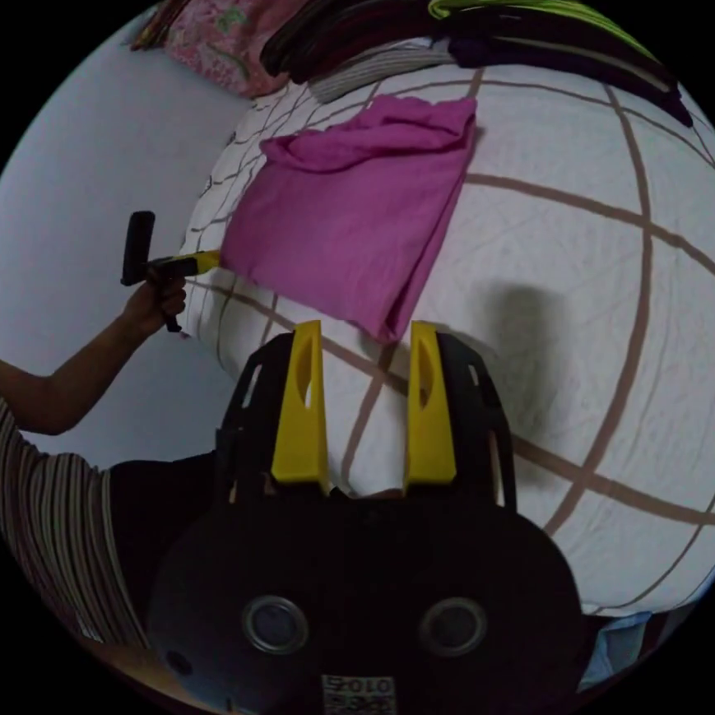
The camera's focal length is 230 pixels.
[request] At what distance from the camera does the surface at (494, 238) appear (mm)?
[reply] roughly 183 mm
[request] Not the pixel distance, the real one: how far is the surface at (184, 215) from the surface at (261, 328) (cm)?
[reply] roughly 97.5 cm
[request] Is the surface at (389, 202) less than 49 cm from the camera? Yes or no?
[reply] yes
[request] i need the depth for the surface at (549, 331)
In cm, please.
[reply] roughly 15.7 cm
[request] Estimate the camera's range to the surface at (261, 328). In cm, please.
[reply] roughly 40.8 cm
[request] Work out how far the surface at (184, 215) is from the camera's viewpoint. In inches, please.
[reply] roughly 31.5 in
